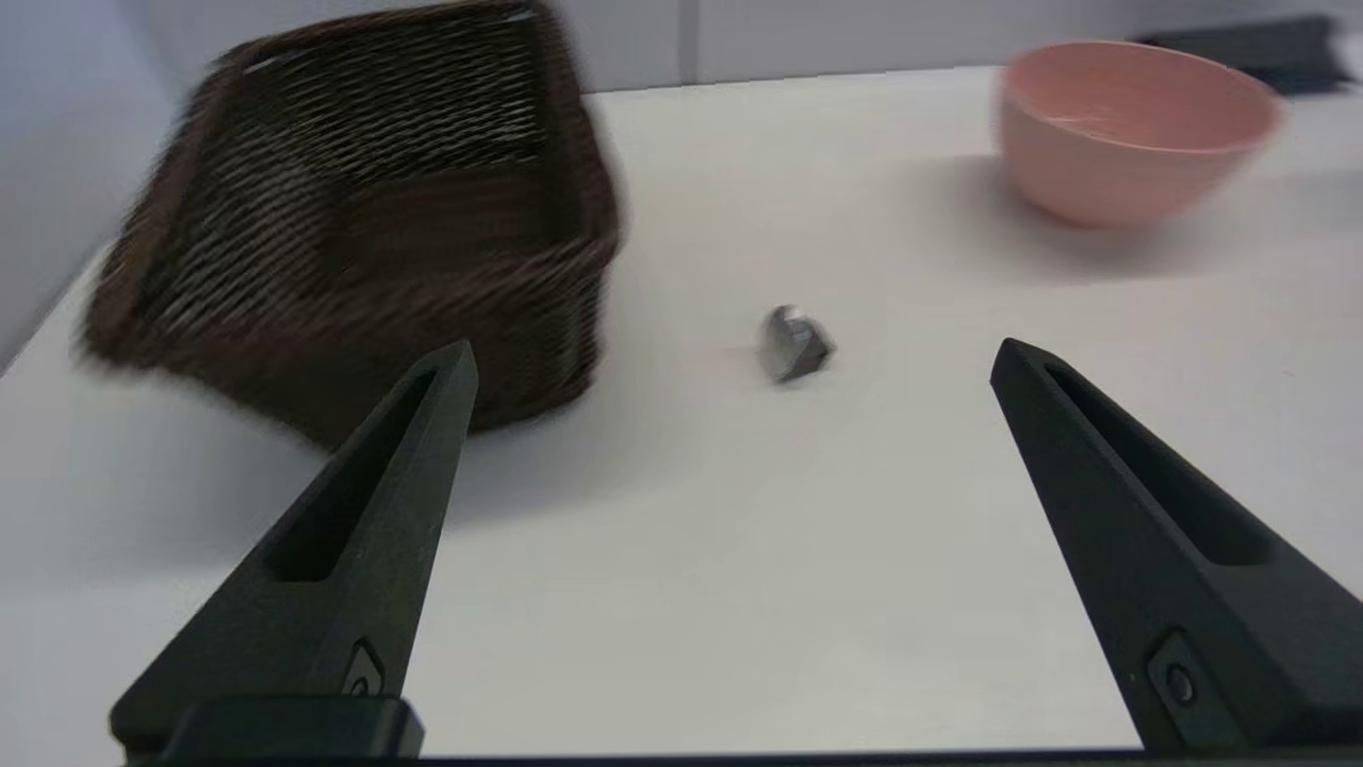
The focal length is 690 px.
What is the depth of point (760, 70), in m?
0.595
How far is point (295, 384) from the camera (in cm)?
25.8
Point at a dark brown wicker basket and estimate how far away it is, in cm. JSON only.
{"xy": [351, 224], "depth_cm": 44.5}
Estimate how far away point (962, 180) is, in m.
0.472
